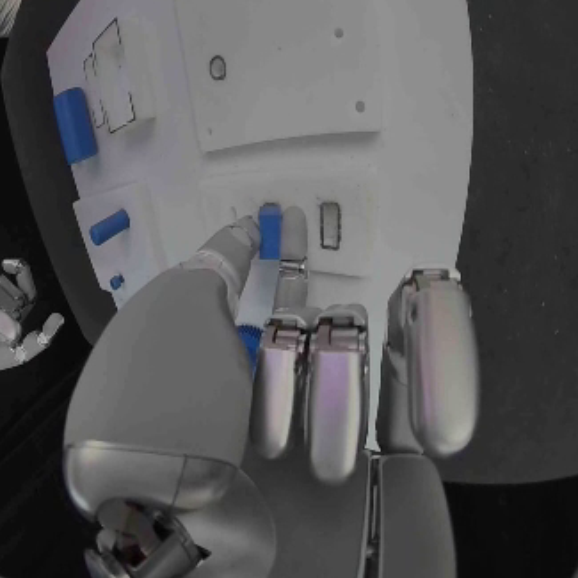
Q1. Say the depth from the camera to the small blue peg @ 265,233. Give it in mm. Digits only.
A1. 139

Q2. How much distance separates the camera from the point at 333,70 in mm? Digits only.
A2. 101

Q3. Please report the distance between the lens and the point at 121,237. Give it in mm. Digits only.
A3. 201

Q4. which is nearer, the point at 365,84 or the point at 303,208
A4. point at 365,84

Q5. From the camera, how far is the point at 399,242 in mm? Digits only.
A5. 136

